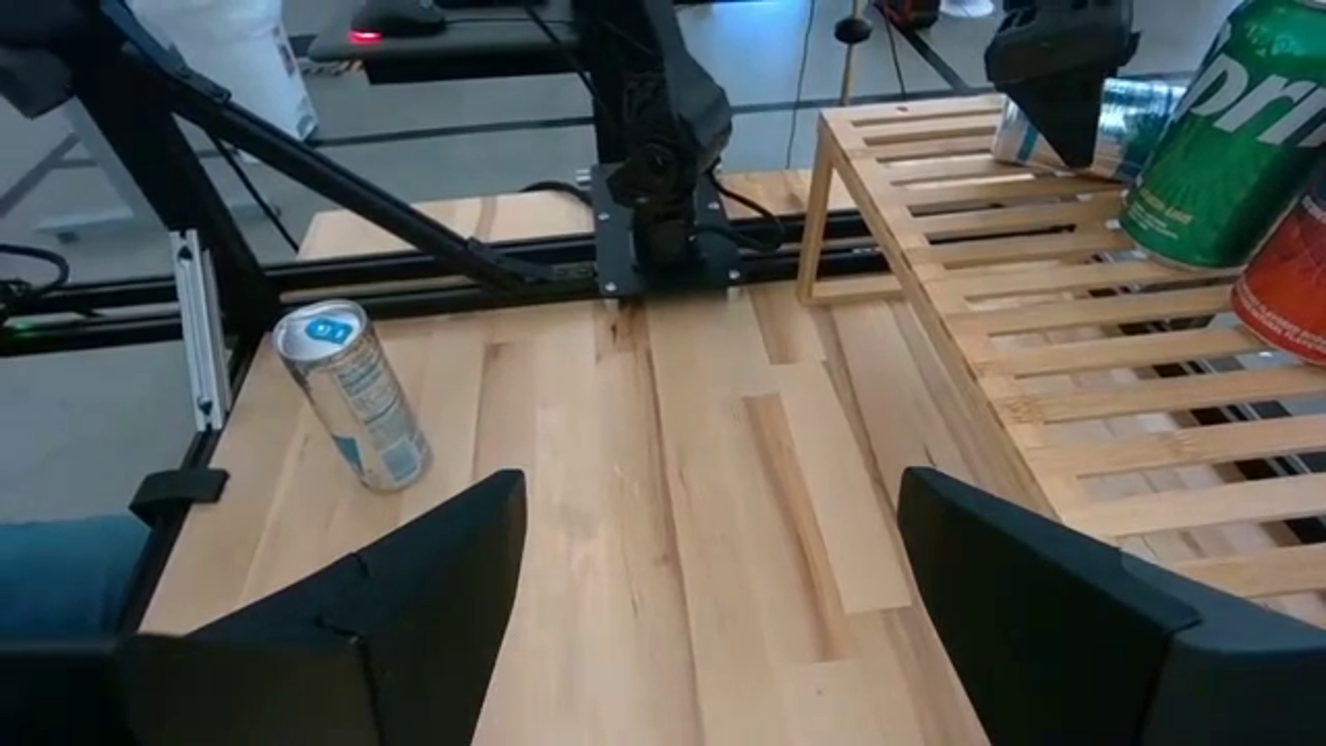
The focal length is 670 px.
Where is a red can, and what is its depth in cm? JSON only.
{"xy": [1281, 282], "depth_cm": 28.5}
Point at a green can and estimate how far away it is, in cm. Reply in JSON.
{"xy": [1227, 168], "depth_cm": 29.6}
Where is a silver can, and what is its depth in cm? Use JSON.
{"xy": [328, 349], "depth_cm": 37.3}
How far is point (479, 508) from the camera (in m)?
0.088
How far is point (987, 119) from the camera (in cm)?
44.9
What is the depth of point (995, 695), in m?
0.082
